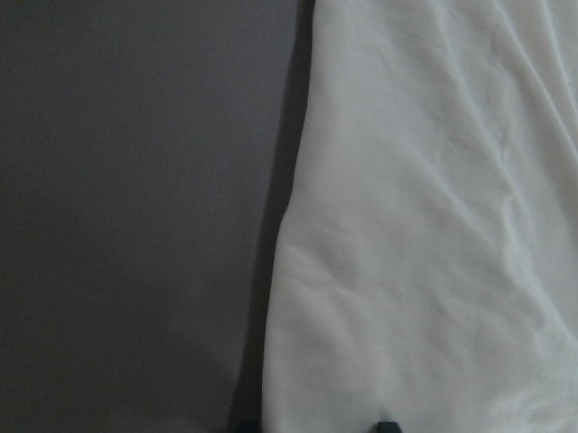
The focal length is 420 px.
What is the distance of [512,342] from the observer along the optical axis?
7.51 inches

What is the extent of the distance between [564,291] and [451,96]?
11.3 cm

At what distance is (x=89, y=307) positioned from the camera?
139 mm

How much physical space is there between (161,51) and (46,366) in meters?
0.11

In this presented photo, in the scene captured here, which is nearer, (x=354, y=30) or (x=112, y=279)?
(x=112, y=279)

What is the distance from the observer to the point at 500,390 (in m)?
0.18

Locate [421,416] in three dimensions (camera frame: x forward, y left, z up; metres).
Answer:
(0.167, -0.052, -0.079)

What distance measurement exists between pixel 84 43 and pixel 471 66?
0.17 m

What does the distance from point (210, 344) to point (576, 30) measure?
240 millimetres

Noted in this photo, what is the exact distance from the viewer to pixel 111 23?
0.482 feet

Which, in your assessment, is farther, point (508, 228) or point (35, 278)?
point (508, 228)

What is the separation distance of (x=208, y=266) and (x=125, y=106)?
0.06 meters

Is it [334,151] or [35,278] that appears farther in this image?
[334,151]

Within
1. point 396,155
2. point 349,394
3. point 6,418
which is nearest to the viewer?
point 6,418

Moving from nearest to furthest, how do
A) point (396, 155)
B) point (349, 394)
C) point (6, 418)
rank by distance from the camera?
point (6, 418), point (349, 394), point (396, 155)

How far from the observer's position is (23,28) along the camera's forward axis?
0.14m

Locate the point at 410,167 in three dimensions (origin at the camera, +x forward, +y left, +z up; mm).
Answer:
(180, -52, 22)

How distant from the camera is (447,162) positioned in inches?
7.38

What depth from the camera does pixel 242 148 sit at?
0.527 ft

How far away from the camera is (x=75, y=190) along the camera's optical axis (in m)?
0.14

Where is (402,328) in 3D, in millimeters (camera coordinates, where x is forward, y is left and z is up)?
(172, -46, -45)

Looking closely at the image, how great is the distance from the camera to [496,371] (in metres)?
0.18

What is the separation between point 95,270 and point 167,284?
0.94 inches
